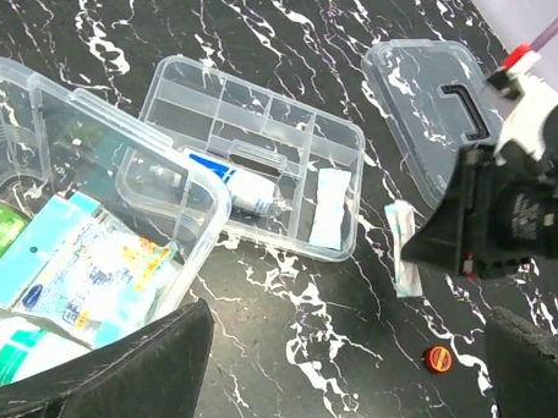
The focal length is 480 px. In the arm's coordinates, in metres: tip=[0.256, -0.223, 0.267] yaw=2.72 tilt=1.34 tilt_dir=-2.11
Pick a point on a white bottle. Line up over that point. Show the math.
White bottle: pixel (10, 350)
Where the gripper would land: (198, 408)
Offset right in the image ≈ -0.120 m
Offset up in the image ≈ 0.020 m
Image right, in the arm's axes = (cos(yaw), sin(yaw)) = (cos(2.72), sin(2.72)) = (-0.912, 0.409)
Image up, in the arm's axes = (-sin(yaw), cos(yaw)) = (-0.409, -0.912)
Move = offset right × image right + offset up × image up = -0.120 × (-0.912, 0.409) + 0.020 × (-0.409, -0.912) = (0.101, -0.067) m
Goal = tip + move = (0.256, -0.223) + (0.101, -0.067) = (0.357, -0.290) m
Length of the move = √(0.101² + (-0.067)²) = 0.121 m
Lined up before moving (within 0.02 m)? 0.121 ≥ 0.02, so no
